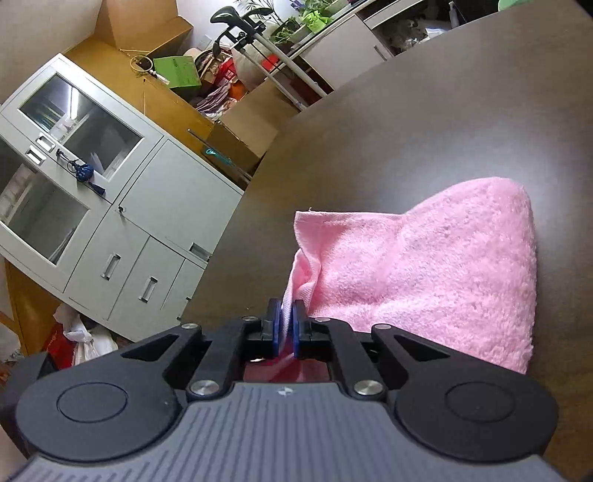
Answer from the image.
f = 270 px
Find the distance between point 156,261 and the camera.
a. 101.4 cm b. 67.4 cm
a

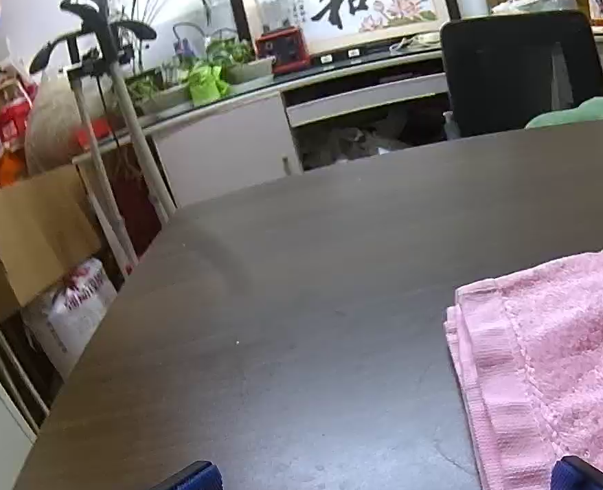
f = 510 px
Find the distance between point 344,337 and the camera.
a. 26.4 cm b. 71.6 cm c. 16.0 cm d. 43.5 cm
a

